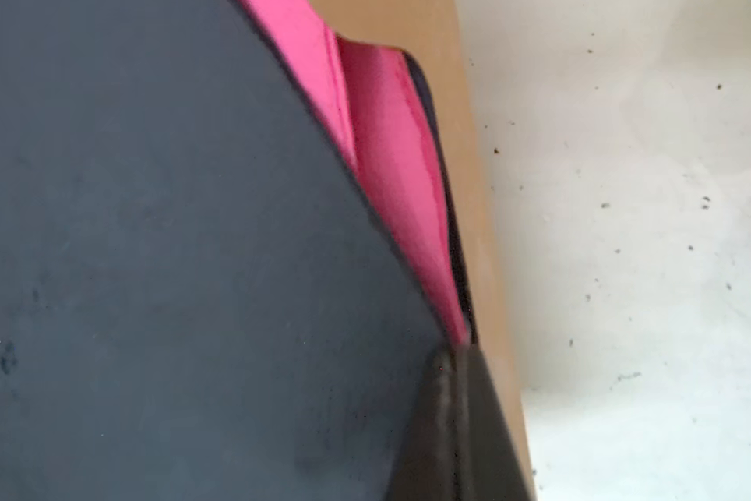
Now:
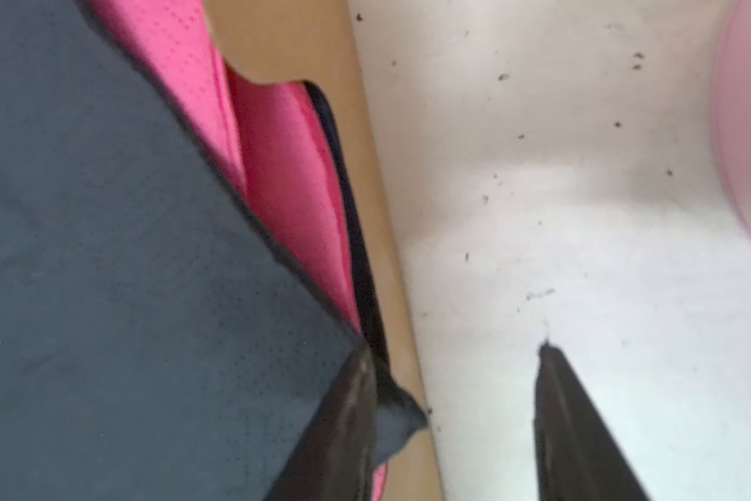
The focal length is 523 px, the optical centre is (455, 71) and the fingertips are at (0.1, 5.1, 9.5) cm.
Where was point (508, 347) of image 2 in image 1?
[603, 420]
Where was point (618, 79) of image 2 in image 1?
[691, 215]
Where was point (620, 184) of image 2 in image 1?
[692, 293]
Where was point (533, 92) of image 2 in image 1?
[627, 218]
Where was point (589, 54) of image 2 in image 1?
[669, 194]
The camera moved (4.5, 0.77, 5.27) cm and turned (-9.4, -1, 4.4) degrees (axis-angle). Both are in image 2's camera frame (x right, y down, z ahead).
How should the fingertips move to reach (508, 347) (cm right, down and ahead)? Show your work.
Match in image 1: (603, 420)
Lens distortion: small
Without the rotation = (603, 420) rotated by (9.4, 1, -4.4) degrees = (621, 298)
Shift in x = 621 - 508 = 113 px
Pixels from centre = 621 - 455 = 166 px
Depth = (focal length * move right - pixels from centre * move ahead) / shift = (523 * 4.5 - 166 * 5.27) / 113 = (2353.5 - 874.82) / 113 = 1478.68 / 113 = 13.1 cm
Right of the camera ~ 1.3 cm
Down from the camera ~ 6.4 cm
Offset = (right, down, depth) - fingertips = (1.3, 6.4, 13.1) - (0.1, 5.1, 9.5) = (1.2, 1.3, 3.6) cm
Would the fingertips close on that exact spot? no
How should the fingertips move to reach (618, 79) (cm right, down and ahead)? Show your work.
Match in image 1: (691, 215)
Lens distortion: small
Without the rotation = (691, 215) rotated by (9.4, 1, -4.4) degrees = (702, 109)
Shift in x = 702 - 618 = 84 px
Pixels from centre = 702 - 455 = 247 px
Depth = (focal length * move right - pixels from centre * move ahead) / shift = (523 * 4.5 - 247 * 5.27) / 84 = (2353.5 - 1301.69) / 84 = 1051.81 / 84 = 12.5 cm
Right of the camera = (x - centre x) * depth / focal length = (618 - 455) * 12.5 / 523 = 3.9 cm
Down from the camera = (y - centre y) * depth / focal length = (79 - 71) * 12.5 / 523 = 0.2 cm
Offset = (right, down, depth) - fingertips = (3.9, 0.2, 12.5) - (0.1, 5.1, 9.5) = (3.8, -4.9, 3.0) cm
Would the fingertips close on that exact spot? no
